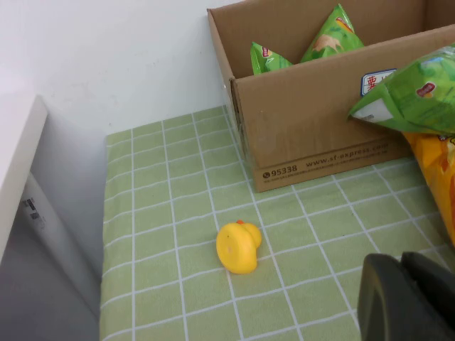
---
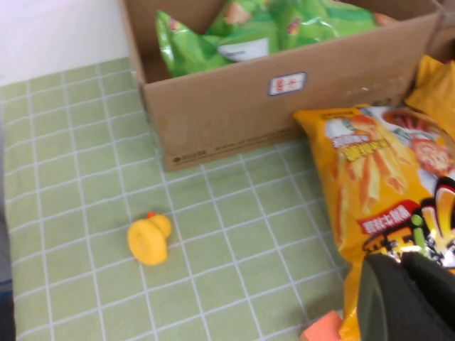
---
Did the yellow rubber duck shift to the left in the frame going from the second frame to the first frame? No.
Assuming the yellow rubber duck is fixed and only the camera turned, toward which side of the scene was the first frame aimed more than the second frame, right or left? Left.
